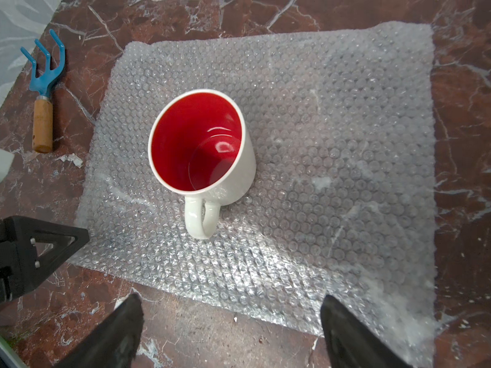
To find the bubble wrap @ (329, 228) in a copy of this photo flipped top-to-bottom, should you look on the left or right?
right
If this photo were rotated 180 degrees, would the bubble wrap @ (329, 228) end up right of centre?
no
